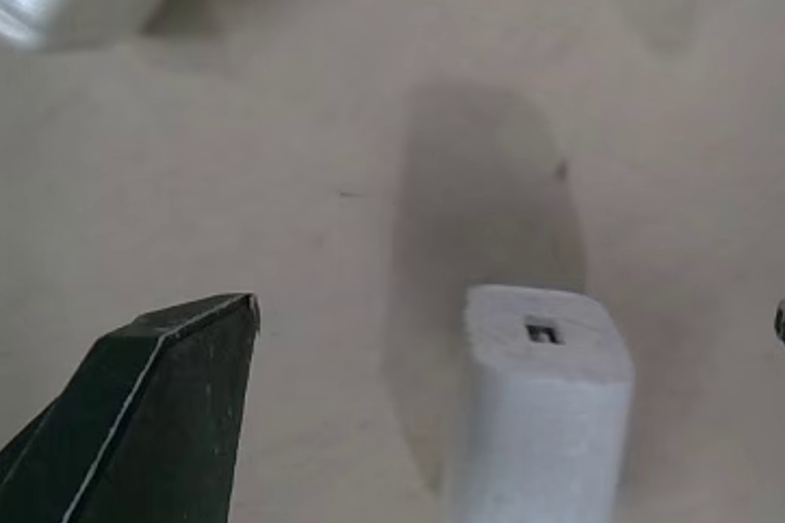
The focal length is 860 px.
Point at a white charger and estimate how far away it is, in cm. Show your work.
Position in the image: (532, 480)
Endpoints: (444, 481), (612, 502)
Apparent span = sqrt((612 - 444)^2 + (502 - 481)^2) = 169 px
Physical span: about 2.6 cm
Depth = focal length * physical span / apparent span = 860 * 2.6 / 169 = 13.2 cm
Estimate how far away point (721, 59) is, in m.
0.14
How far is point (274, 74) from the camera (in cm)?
14.1
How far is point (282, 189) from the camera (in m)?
0.15
